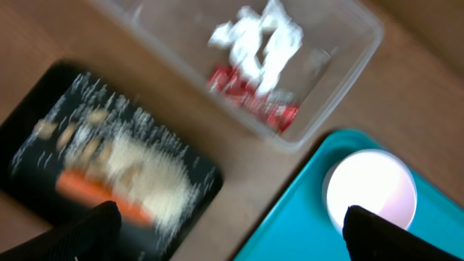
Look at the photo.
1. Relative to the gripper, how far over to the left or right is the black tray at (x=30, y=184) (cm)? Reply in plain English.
28.2 centimeters to the left to line up with the black tray at (x=30, y=184).
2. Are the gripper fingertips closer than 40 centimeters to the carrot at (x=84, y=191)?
Yes
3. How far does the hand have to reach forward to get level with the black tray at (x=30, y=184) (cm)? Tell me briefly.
Estimated 18.6 centimeters.
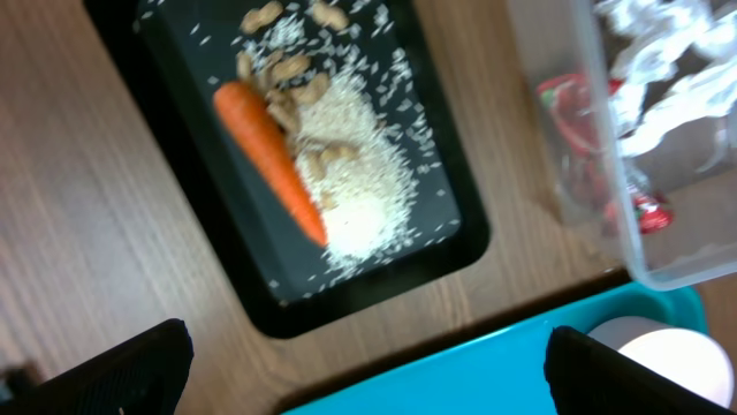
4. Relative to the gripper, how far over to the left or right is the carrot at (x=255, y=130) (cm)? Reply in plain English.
7.8 centimeters to the left to line up with the carrot at (x=255, y=130).
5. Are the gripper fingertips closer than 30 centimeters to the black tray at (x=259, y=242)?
Yes
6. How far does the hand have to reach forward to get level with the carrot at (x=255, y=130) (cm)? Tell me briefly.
Estimated 17.9 centimeters.
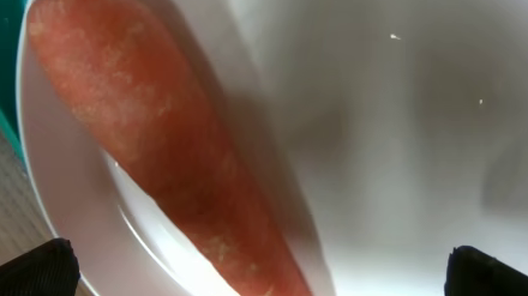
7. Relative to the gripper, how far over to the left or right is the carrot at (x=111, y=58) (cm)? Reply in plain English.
3.3 centimeters to the left to line up with the carrot at (x=111, y=58).
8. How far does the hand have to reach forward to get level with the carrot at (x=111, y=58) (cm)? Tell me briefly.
Estimated 1.2 centimeters.
